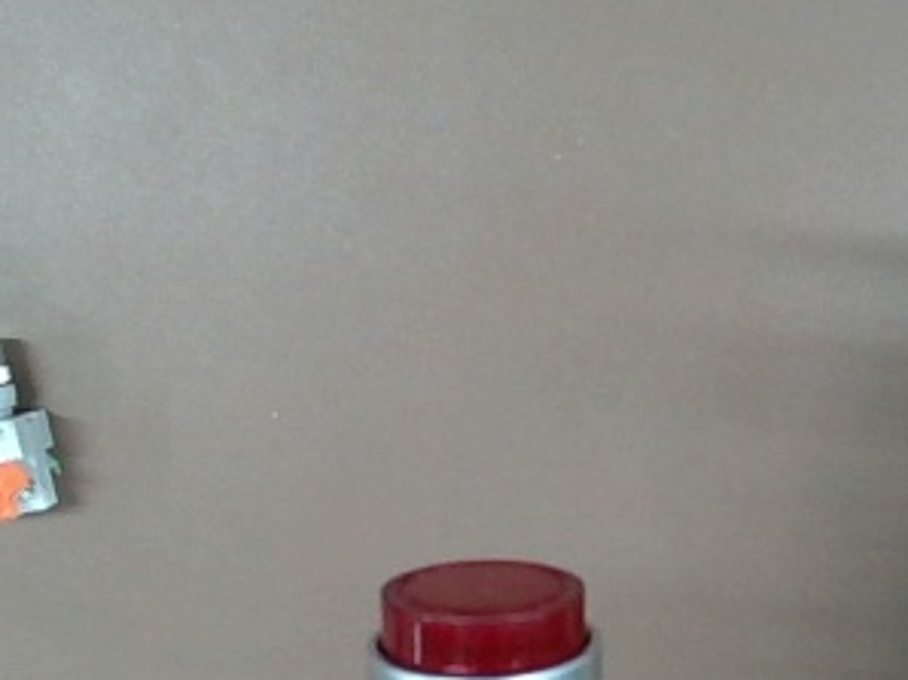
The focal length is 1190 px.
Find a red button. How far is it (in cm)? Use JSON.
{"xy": [476, 620], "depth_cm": 12.6}
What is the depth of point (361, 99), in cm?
41.3
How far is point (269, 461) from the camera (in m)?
0.438
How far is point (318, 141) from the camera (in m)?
0.415
